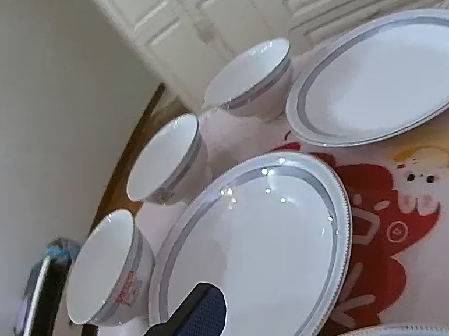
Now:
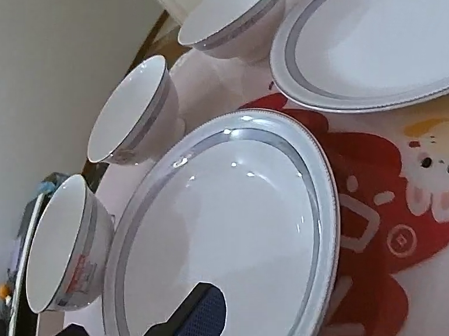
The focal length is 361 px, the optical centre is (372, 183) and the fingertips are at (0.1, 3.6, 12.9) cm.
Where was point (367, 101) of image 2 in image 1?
[362, 137]
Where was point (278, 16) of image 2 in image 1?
[287, 81]
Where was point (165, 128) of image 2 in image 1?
[198, 173]
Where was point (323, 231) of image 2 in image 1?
[340, 235]
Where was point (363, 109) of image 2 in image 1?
[359, 142]
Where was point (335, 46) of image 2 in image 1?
[337, 101]
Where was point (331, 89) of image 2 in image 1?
[335, 132]
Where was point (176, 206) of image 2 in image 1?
[212, 233]
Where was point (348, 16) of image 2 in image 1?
[345, 77]
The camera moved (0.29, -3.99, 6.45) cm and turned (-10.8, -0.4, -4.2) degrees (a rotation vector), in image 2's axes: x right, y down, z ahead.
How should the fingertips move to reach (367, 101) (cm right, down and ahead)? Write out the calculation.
Same point in image 1: (362, 137)
Lens distortion: small
With the camera's turn undone = (362, 137) rotated by (10.8, 0.4, 4.2) degrees = (370, 65)
Disparity in y = 65 - 101 = -36 px
Pixels from centre = 65 - 183 = -118 px
Depth = (focal length * move down - pixels from centre * move ahead) / disparity = (361 * (-3.99) - (-118) * 6.45) / (-36) = (-1440.39 - (-761.1)) / (-36) = -679.29 / (-36) = 18.9 cm
Right of the camera = (x - centre x) * depth / focal length = (367 - 372) * 18.9 / 361 = -0.3 cm
Down from the camera = (y - centre y) * depth / focal length = (101 - 183) * 18.9 / 361 = -4.3 cm
Offset = (right, down, depth) - fingertips = (-0.3, -4.3, 18.9) - (0.1, 3.6, 12.9) = (-0.4, -7.9, 6.0) cm
Between the fingers? no
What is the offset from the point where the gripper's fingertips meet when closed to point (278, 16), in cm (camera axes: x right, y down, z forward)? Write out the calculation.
Same point in image 1: (287, 81)
Lens distortion: too large to triangulate
Depth ~ 27.8 cm
Right of the camera ~ -8.0 cm
Down from the camera ~ -14.3 cm
Offset = (right, down, depth) - fingertips = (-8.0, -14.3, 27.8) - (0.1, 3.6, 12.9) = (-8.1, -17.9, 14.9) cm
Between the fingers? no
